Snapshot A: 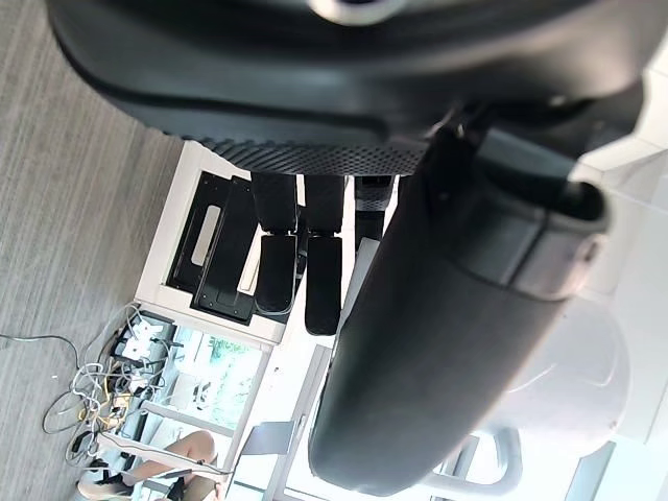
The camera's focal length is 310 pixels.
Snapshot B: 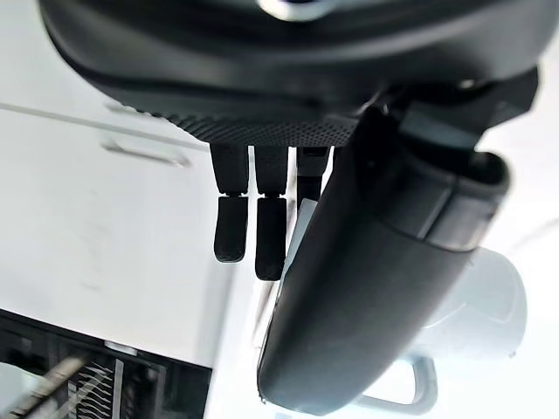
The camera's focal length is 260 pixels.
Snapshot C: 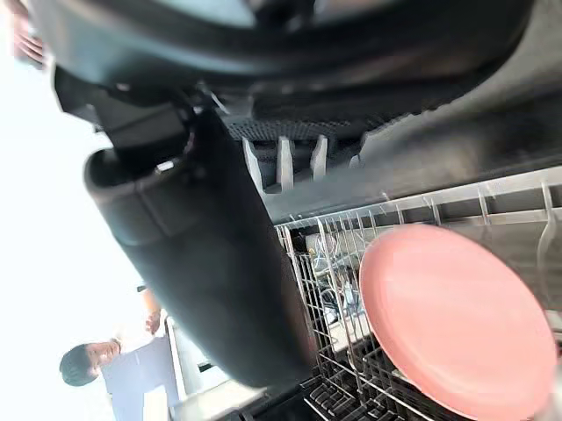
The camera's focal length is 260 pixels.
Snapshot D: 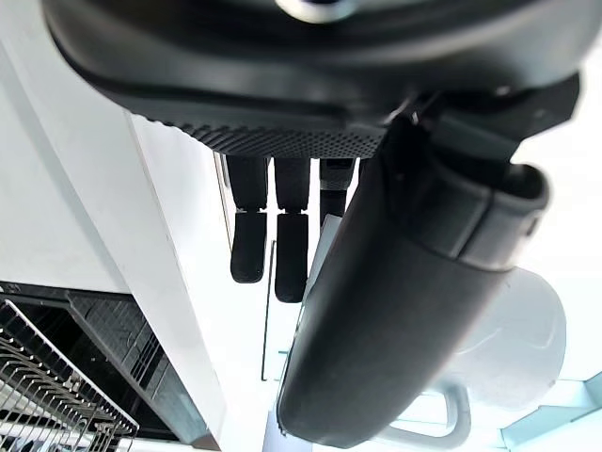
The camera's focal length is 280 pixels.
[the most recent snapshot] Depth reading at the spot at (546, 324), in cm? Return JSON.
{"estimate_cm": 14}
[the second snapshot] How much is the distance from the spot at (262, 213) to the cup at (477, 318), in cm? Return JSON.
{"estimate_cm": 12}
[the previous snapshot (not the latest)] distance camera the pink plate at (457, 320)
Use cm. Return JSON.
{"estimate_cm": 27}
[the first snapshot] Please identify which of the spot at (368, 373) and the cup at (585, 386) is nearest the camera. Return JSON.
{"estimate": "spot at (368, 373)"}
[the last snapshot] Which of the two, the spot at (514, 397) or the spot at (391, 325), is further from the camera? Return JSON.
{"estimate": "spot at (514, 397)"}
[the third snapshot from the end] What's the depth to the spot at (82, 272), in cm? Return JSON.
{"estimate_cm": 51}
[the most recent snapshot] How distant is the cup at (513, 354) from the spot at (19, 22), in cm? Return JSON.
{"estimate_cm": 23}
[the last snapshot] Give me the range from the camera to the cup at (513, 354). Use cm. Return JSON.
{"estimate_cm": 13}
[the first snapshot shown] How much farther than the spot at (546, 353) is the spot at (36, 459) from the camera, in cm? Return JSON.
{"estimate_cm": 106}
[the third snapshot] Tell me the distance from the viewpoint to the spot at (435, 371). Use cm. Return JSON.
{"estimate_cm": 31}
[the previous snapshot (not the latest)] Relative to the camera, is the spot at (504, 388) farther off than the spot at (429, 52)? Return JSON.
{"estimate": true}
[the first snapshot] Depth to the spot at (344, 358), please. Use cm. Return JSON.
{"estimate_cm": 7}
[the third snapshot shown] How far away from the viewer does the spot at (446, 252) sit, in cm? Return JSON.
{"estimate_cm": 25}
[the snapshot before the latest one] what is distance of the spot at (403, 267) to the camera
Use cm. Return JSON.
{"estimate_cm": 31}
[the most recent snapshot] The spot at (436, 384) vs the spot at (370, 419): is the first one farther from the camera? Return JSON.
{"estimate": true}
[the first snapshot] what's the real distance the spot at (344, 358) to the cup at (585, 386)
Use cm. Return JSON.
{"estimate_cm": 11}
